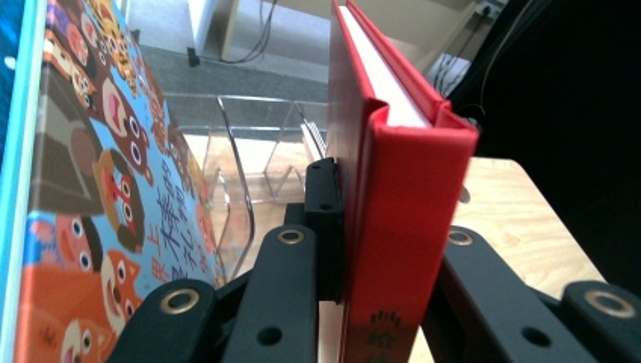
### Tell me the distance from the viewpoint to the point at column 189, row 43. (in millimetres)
1603 mm.

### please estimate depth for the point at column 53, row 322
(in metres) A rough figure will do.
0.08 m.

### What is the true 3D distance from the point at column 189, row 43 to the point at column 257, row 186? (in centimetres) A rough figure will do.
148 cm.

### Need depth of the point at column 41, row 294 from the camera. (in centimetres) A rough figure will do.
8 cm.

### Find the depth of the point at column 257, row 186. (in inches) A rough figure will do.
17 in.

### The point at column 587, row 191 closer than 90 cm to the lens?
No.

